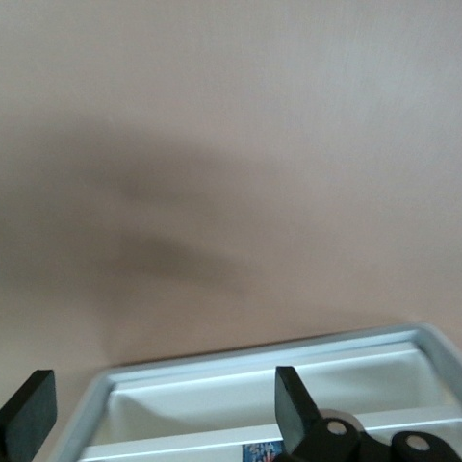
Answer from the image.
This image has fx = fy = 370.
tool-frame move to the pale tray-shaped drawer @ (265, 380)	Right: 6.8 cm, down: 6.3 cm and forward: 12.2 cm.
